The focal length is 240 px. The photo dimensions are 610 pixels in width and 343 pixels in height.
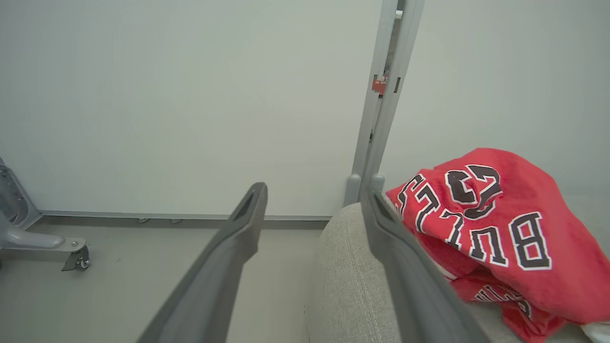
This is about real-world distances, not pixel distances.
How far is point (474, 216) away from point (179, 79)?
0.612m

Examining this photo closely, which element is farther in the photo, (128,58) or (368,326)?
(128,58)

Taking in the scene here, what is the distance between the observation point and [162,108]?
551mm

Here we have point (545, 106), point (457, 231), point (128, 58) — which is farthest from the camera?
point (545, 106)

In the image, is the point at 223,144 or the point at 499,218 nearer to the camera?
the point at 499,218

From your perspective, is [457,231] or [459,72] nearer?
[457,231]

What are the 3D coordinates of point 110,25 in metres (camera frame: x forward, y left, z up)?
(0.453, 0.407, 0.337)

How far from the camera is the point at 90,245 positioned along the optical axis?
699mm

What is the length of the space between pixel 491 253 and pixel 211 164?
0.622 meters

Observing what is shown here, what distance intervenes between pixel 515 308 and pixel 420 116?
1.654 feet

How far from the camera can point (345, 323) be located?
26.7 cm

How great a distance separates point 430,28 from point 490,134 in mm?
342

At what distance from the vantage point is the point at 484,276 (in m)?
0.218

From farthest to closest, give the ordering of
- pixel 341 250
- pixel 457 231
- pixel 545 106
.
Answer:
pixel 545 106, pixel 341 250, pixel 457 231

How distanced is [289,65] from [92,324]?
0.761 meters

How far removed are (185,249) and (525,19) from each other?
3.471 feet

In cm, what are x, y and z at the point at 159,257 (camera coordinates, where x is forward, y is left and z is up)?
(68.3, 44.3, -20.9)

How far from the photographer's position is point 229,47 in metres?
0.492

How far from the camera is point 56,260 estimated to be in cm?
63.8

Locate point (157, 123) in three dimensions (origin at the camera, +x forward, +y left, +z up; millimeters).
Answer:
(568, 371, 162)

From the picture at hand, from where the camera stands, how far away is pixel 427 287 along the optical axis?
2.52 inches

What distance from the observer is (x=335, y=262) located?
13.17 inches

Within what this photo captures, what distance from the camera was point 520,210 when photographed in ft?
0.724
